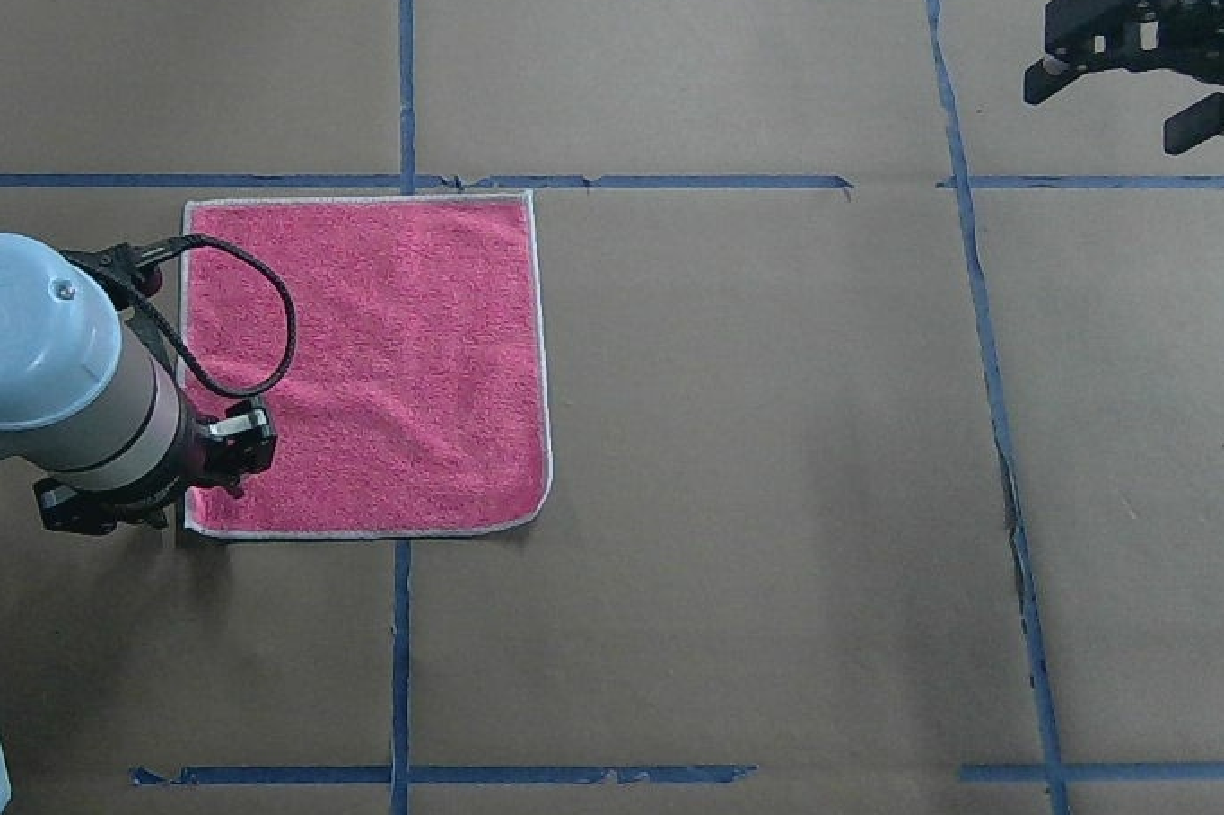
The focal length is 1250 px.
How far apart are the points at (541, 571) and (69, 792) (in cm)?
31.5
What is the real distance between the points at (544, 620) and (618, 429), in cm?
13.4
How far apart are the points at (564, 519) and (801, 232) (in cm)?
27.0
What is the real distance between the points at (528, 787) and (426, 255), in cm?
35.3
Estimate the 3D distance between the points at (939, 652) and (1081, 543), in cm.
12.3
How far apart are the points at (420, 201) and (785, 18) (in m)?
0.314
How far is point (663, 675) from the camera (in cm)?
78.3
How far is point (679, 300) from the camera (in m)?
0.864
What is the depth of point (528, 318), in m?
0.858
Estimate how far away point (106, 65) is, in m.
0.930
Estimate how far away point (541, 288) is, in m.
0.868
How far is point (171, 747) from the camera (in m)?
0.761
